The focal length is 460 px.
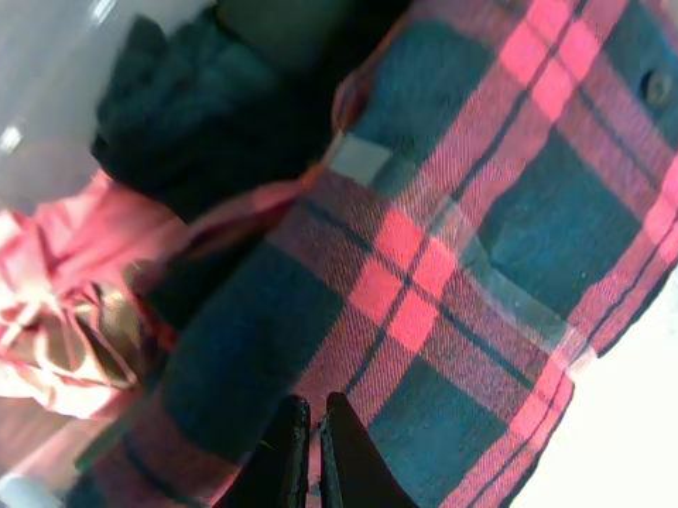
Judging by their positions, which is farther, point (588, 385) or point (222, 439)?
point (588, 385)

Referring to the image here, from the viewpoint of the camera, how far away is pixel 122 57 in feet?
0.64

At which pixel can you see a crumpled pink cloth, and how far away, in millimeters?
(34, 311), 193 millimeters

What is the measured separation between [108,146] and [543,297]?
19.1 centimetres

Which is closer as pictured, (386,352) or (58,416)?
(386,352)

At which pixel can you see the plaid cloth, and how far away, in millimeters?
(486, 242), 138 millimeters

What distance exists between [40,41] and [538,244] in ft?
0.63

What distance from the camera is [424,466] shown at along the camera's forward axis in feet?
0.44

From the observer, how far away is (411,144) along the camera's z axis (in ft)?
0.41

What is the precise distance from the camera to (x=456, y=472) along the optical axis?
0.466 ft

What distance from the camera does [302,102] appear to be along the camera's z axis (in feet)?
0.72

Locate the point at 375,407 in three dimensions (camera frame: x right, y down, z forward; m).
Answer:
(0.009, 0.040, 0.122)

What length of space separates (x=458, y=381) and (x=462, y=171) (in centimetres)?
6.1

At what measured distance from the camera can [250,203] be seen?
0.451 feet

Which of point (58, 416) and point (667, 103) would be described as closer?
point (667, 103)

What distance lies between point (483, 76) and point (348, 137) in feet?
0.14

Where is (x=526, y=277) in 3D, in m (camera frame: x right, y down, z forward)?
(0.058, 0.007, 0.148)

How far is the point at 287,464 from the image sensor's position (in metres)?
0.07

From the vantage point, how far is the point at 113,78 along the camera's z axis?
0.20 m
